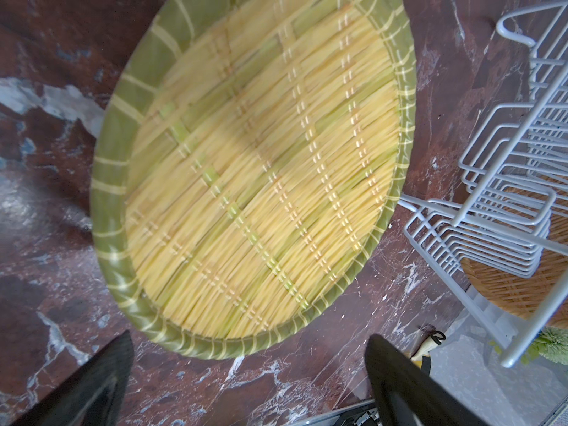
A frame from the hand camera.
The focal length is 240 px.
**Question:** Tell me whether the woven plate at pixel column 253, row 148 is above or below the gripper axis in the wrist view, and how far. Measure in centimetres.
**Answer:** Up: 6.2 centimetres.

**Question:** By how much should the gripper move forward to bring its tips level with the woven plate at pixel column 253, row 148, in centimetres?
**Answer:** 5.3 centimetres.

